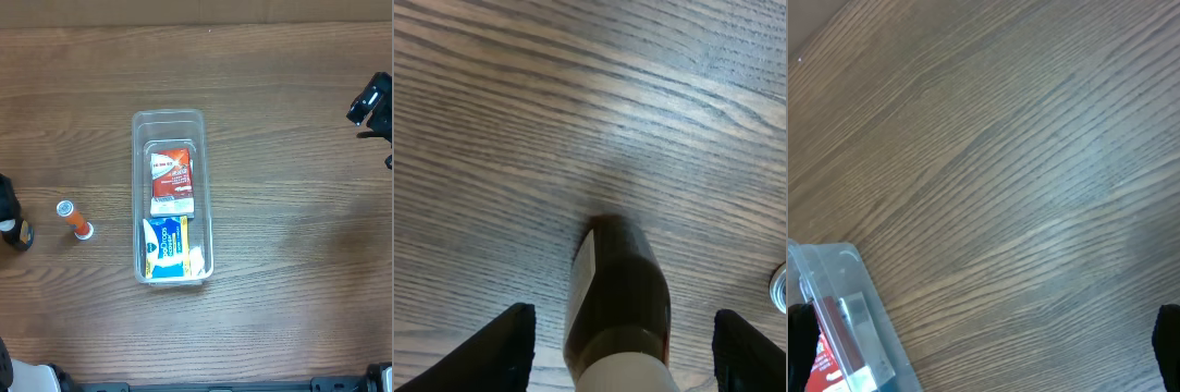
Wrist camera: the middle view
Find the depth of the small dark brown bottle at (616, 294). [inches] Answer: 4.2 inches.
distance from camera to the point at (511, 46), in inches? Answer: 6.3 inches.
Which has the larger depth value, the point at (778, 124) or the point at (555, 303)? Answer: The point at (555, 303).
